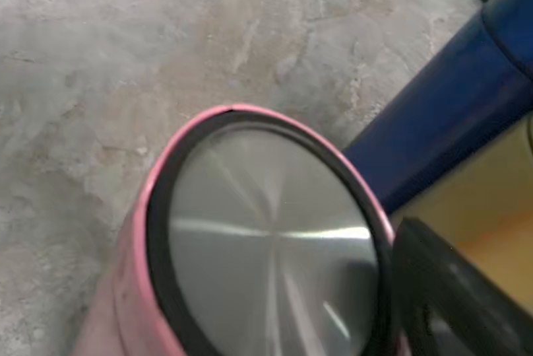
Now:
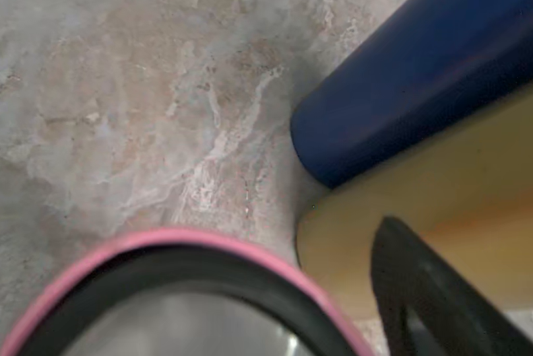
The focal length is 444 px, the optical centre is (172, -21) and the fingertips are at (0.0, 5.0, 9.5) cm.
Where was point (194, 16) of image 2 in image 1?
[233, 80]
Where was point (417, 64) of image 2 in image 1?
[426, 122]
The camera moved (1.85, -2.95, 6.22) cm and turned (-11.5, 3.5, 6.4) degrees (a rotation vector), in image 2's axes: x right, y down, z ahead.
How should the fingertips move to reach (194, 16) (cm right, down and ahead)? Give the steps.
In image 1: (233, 80)
Lens distortion: small, but non-square pixels can throw off triangulation
Depth by eye ≈ 36.0 cm
Right of the camera ≈ 1.7 cm
Down from the camera ≈ 2.8 cm
From the fingertips = (right, down, depth) - fingertips = (1.7, 2.8, 36.0) - (0.0, 5.0, 9.5) = (1.7, -2.2, 26.5) cm
Is that point where the fingertips would close? no
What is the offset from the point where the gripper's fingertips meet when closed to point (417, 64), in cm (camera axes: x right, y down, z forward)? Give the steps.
In image 1: (426, 122)
Lens distortion: small, but non-square pixels can throw off triangulation
Depth by eye ≈ 20.7 cm
Right of the camera ≈ 11.5 cm
Down from the camera ≈ 3.7 cm
From the fingertips = (right, down, depth) - fingertips = (11.5, 3.7, 20.7) - (0.0, 5.0, 9.5) = (11.5, -1.3, 11.2) cm
Is that point where the fingertips would close? no
